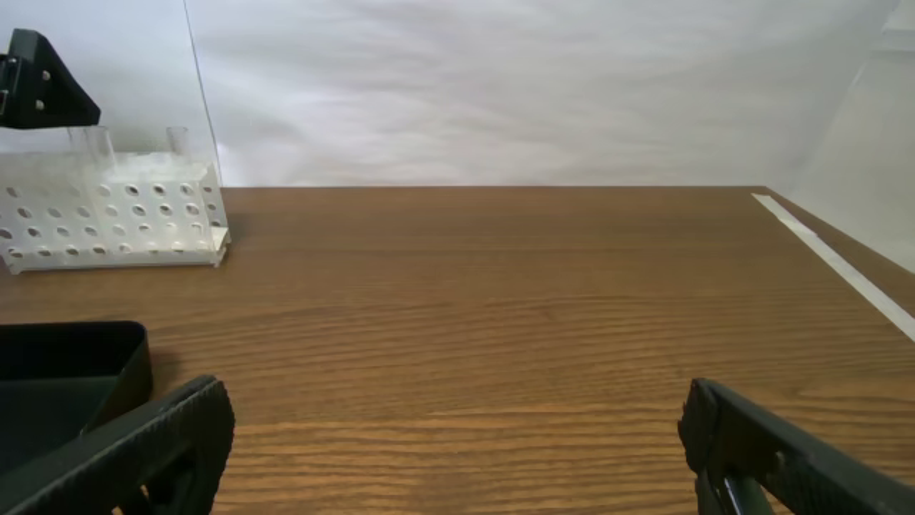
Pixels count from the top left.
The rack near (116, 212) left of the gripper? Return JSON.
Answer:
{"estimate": true}
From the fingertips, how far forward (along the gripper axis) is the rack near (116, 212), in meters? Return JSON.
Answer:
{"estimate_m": 0.297}
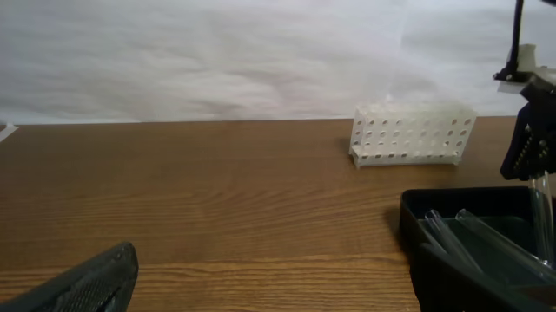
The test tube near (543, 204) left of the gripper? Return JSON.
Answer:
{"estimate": false}
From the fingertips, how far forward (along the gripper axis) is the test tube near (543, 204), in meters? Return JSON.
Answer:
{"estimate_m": 0.199}
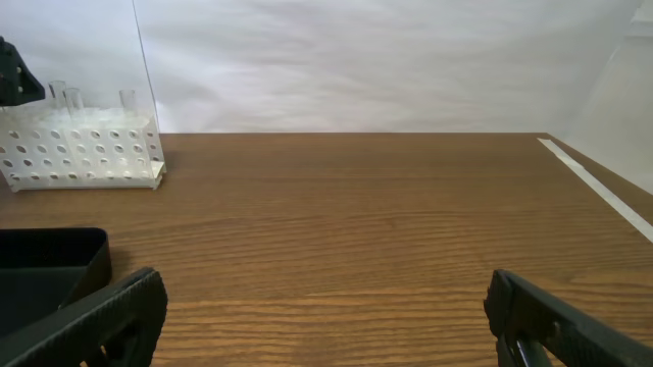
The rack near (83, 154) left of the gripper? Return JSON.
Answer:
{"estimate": true}
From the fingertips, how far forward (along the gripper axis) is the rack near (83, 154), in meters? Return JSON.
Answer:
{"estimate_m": 0.297}
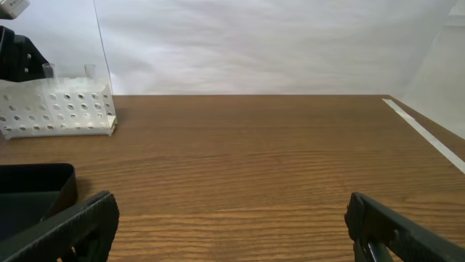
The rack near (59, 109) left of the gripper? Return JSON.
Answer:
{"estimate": true}
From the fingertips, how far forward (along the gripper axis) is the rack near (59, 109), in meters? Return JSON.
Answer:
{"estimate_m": 0.297}
